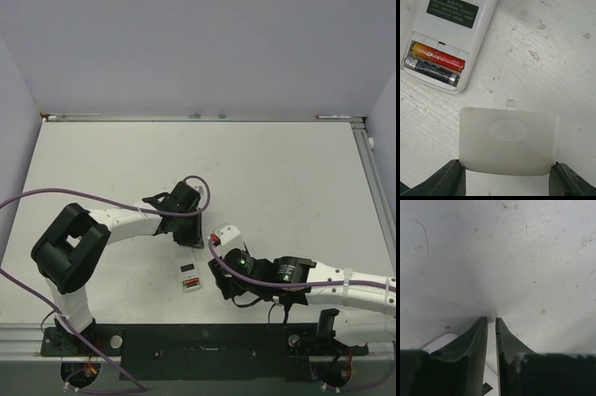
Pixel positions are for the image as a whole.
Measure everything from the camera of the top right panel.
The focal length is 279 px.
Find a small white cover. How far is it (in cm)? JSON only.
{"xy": [509, 141], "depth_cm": 13.8}
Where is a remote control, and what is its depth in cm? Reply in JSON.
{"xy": [457, 13], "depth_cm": 20.8}
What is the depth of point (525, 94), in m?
0.23
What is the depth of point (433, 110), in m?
0.24
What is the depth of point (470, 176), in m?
0.24
